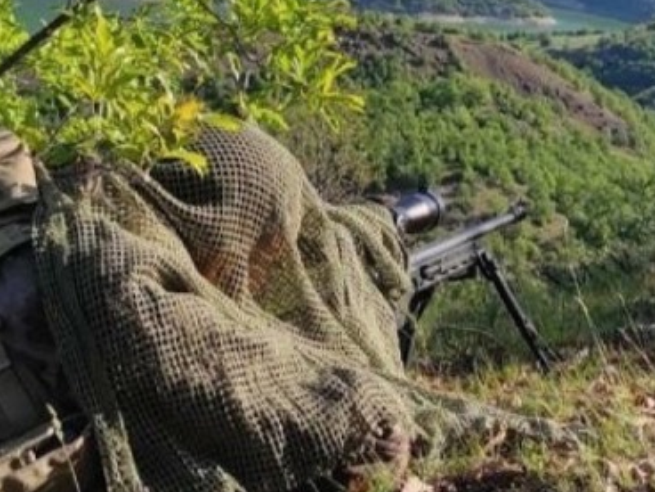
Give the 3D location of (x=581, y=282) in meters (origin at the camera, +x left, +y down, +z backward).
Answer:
(-1.31, 0.19, -6.50)

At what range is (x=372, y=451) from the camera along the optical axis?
2933 mm

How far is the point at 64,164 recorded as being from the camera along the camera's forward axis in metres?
3.19

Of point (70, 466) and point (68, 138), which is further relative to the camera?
point (68, 138)

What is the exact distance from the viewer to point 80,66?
3.29 metres

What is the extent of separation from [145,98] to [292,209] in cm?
45

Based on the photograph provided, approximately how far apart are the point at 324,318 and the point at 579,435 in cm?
69

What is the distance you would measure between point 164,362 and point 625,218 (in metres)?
44.1

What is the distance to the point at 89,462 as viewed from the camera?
8.81 ft

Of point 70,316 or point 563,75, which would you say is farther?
point 563,75

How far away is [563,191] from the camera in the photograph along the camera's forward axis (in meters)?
56.6

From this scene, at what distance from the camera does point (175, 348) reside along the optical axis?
273 centimetres

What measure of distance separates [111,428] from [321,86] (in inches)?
43.6

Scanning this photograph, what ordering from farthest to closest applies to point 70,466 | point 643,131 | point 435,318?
point 643,131 > point 435,318 > point 70,466

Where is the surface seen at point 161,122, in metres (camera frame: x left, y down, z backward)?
(0.38, -0.29, -2.95)

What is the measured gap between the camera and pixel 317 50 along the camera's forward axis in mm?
3293

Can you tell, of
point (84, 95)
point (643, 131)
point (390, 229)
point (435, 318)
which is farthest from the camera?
point (643, 131)

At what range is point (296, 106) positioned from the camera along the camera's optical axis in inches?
138

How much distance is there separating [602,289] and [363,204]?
2621 mm

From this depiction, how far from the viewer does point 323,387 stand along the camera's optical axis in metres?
2.91

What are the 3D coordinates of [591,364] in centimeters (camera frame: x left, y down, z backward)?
(-93, 42, -443)

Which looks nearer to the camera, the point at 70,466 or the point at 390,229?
the point at 70,466

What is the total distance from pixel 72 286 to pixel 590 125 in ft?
221
